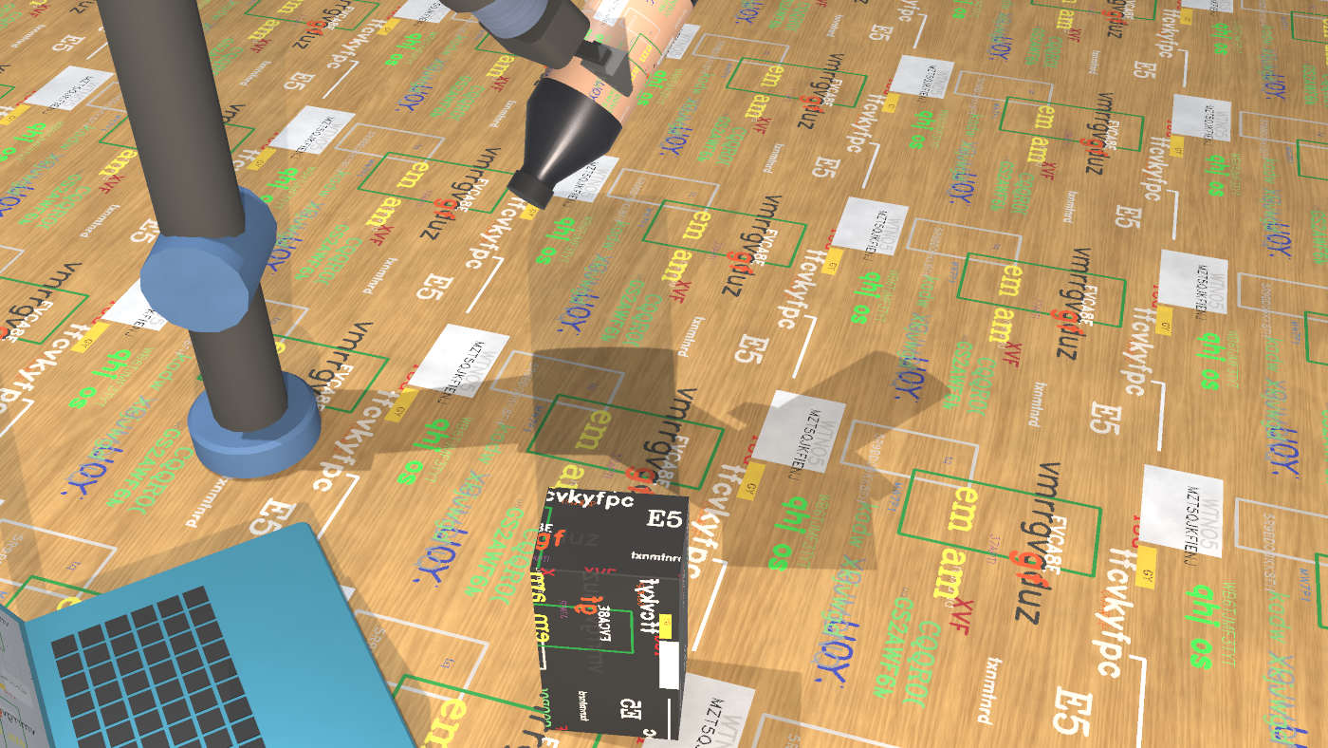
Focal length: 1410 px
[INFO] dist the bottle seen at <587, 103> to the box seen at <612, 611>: 13 inches
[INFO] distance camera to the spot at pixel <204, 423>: 46 inches
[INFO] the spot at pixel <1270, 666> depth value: 40 inches
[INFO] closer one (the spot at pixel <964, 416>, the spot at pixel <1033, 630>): the spot at pixel <1033, 630>
